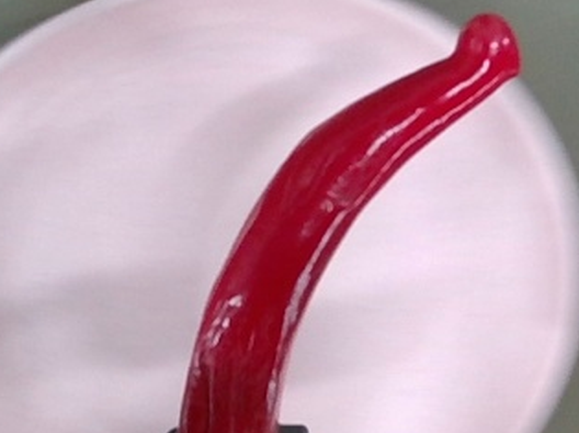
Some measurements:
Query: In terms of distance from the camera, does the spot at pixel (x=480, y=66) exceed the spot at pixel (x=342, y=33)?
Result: No.
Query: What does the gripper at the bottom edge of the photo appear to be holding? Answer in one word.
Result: Pepper
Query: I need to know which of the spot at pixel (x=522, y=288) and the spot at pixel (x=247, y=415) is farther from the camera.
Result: The spot at pixel (x=522, y=288).
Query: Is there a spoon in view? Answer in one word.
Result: No
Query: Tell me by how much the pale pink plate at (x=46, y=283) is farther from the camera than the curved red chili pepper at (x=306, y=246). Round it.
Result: 7 centimeters.
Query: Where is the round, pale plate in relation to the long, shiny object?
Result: The plate is beneath or behind the long, shiny object.
